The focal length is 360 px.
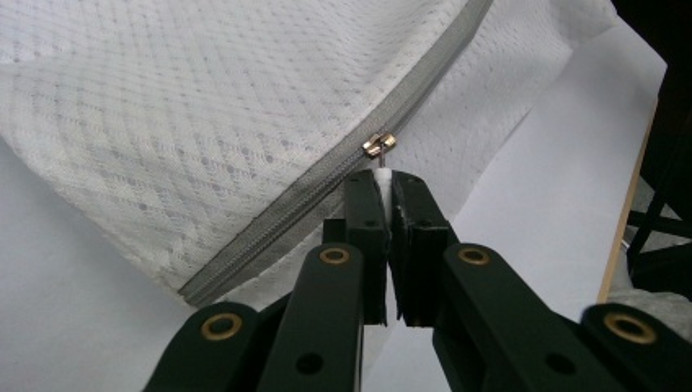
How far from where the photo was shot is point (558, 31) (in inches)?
10.10

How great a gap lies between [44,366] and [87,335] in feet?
0.040

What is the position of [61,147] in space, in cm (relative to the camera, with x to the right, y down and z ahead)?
(-8.1, -1.4, 9.9)

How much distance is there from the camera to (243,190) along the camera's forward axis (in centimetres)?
10.0

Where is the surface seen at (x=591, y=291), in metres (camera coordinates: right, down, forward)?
(0.143, 0.056, 0.205)

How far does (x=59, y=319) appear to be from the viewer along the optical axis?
11.2cm

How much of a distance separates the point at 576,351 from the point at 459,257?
0.025m

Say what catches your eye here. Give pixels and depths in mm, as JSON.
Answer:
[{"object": "white sheet", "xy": [554, 154], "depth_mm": 238}]

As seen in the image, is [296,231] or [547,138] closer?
[296,231]

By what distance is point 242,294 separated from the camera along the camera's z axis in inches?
4.49

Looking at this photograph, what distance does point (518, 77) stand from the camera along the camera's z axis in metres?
0.225

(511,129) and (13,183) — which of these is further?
(511,129)

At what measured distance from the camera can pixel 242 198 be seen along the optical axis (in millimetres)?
99

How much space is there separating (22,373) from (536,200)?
0.244 meters

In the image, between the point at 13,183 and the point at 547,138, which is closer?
the point at 13,183

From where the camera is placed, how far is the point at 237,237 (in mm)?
100

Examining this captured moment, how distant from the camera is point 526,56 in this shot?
23.0cm

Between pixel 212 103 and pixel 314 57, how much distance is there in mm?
53
